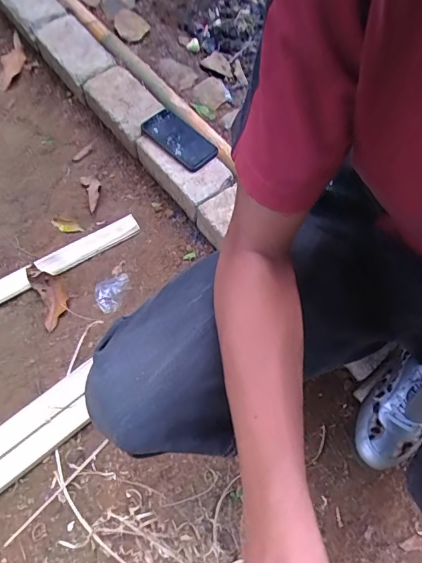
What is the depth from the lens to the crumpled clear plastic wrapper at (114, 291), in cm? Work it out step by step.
Edges: (112, 277), (112, 312)
Physical size across the line of sight ≈ 6.8 cm
Size in pixels = 312 - 277 = 35 px
Focal length ≈ 440 px
Depth = focal length × physical size / size in pixels = 440 × 6.8 / 35 = 85.5 cm
